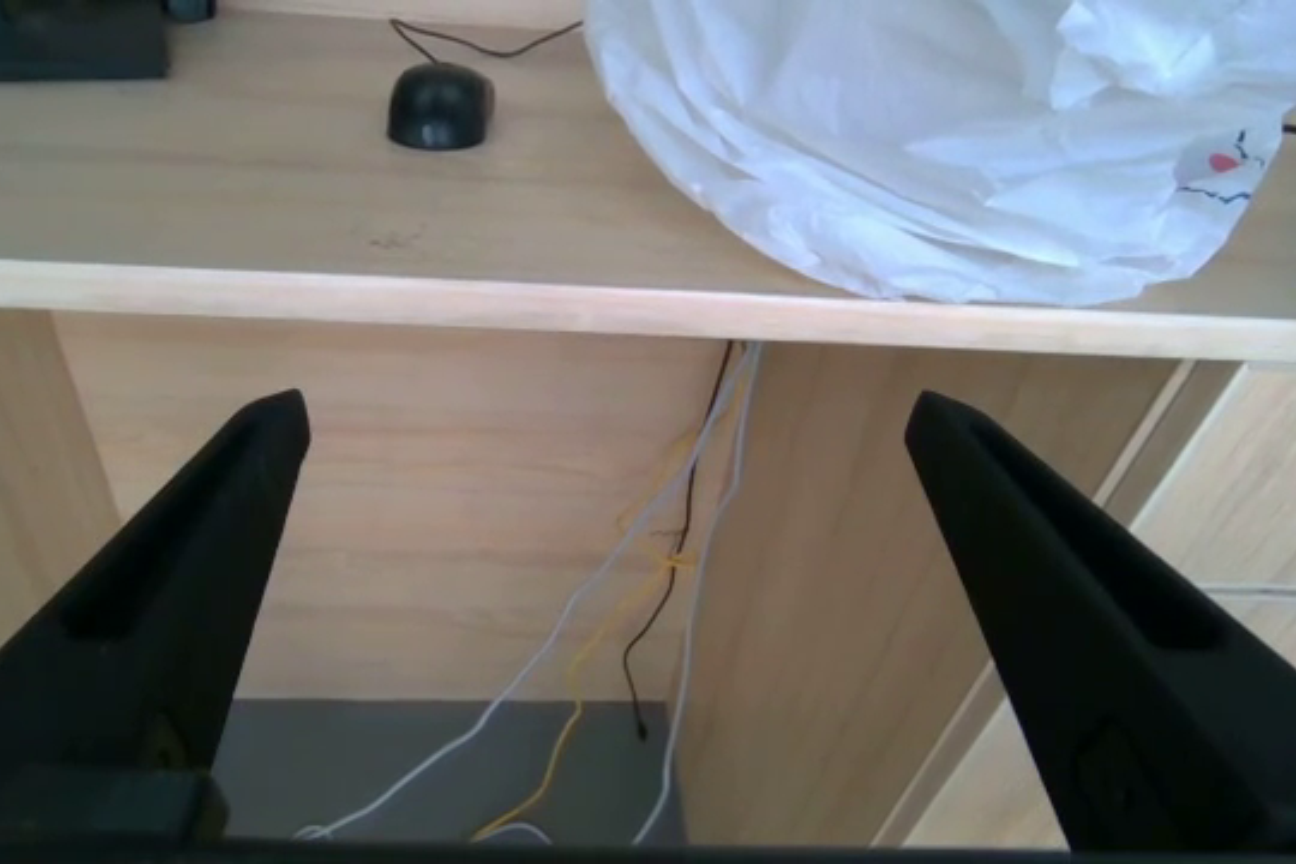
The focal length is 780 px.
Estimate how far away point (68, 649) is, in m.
0.076
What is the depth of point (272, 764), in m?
1.040
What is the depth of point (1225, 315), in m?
0.282
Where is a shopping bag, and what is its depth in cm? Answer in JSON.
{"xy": [968, 121], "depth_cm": 23.3}
